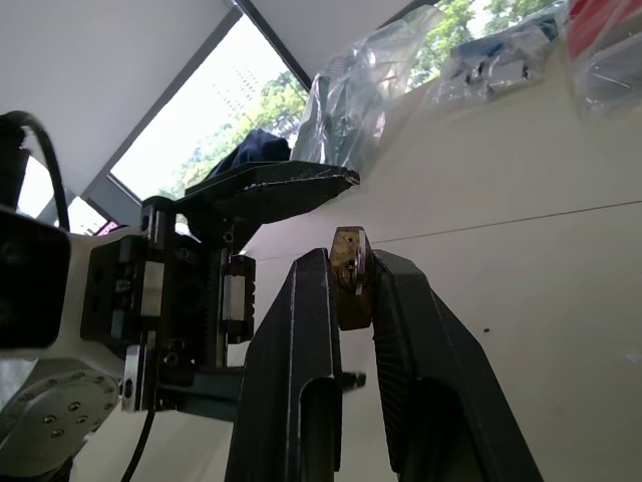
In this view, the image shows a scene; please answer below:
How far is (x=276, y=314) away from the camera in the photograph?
0.070 m

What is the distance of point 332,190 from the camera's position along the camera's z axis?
0.144 metres

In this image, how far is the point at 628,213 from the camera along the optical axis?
0.206 metres

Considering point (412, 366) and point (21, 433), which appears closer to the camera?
point (412, 366)

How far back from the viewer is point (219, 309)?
0.150 m

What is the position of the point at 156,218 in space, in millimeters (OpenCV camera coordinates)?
(-58, -8, 146)

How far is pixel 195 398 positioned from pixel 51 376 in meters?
0.096

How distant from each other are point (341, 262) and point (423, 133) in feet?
1.403

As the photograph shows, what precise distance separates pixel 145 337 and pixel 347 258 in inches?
3.12

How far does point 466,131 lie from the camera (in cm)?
41.2

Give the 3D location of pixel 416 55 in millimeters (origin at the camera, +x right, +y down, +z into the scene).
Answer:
(123, -224, 476)

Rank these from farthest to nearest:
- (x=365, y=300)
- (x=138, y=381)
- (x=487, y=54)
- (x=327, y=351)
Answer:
1. (x=487, y=54)
2. (x=138, y=381)
3. (x=365, y=300)
4. (x=327, y=351)

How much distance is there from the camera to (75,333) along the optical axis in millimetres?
135

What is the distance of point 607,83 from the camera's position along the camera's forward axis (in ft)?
0.870

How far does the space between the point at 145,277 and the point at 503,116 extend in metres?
0.370

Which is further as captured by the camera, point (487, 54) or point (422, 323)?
point (487, 54)

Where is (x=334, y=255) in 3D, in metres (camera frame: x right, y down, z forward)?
(0.005, 0.004, 0.095)

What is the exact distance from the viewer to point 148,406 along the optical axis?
0.130m

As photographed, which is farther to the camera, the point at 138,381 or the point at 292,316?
the point at 138,381

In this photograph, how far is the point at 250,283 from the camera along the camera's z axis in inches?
6.32

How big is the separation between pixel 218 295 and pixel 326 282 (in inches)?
3.40

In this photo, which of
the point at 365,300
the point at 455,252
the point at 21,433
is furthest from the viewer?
the point at 455,252

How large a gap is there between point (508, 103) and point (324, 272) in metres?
0.390
